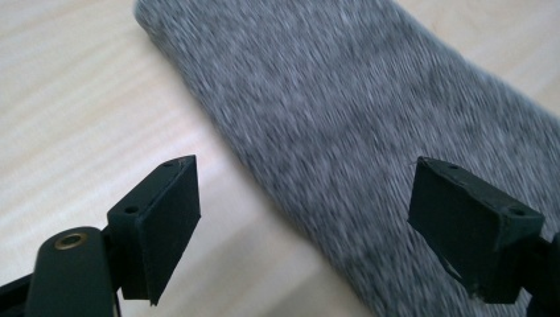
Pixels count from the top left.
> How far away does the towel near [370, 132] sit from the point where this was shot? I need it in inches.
Looks like 6 in.
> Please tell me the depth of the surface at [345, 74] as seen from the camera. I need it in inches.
Roughly 7 in.
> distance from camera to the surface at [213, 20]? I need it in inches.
Depth: 7 in.
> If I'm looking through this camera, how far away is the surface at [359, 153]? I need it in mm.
141 mm.
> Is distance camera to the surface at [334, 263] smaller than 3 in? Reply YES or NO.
NO
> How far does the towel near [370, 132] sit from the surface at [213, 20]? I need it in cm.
I'd say 12 cm.
